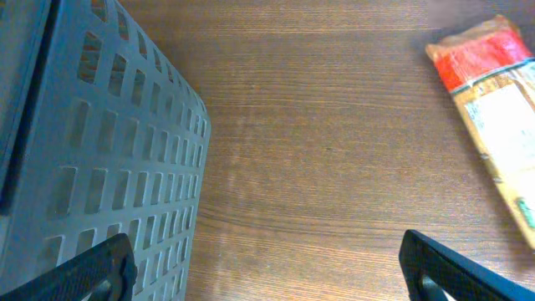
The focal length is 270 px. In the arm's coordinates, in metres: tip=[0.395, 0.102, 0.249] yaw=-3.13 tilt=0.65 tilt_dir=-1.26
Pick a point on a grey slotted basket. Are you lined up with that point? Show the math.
Grey slotted basket: at (106, 181)
Spot straight below the gripper: (311, 209)
Error right in the picture ≈ -0.116 m
Error up in the picture ≈ 0.024 m
Picture right, in the arm's axes = (cos(yaw), sin(yaw)) = (cos(-3.13), sin(-3.13)) = (-1.000, -0.012)
Picture up, in the arm's axes = (-sin(yaw), cos(yaw)) = (0.012, -1.000)
Move = error right × picture right + error up × picture up = -0.116 × (-1.000, -0.012) + 0.024 × (0.012, -1.000) = (0.116, -0.023) m
New position = tip + move = (0.395, 0.102) + (0.116, -0.023) = (0.511, 0.079) m
Distance to move = √(0.116² + (-0.023)²) = 0.118 m
Lined up (within 0.02 m)? 0.118 ≥ 0.02, so no
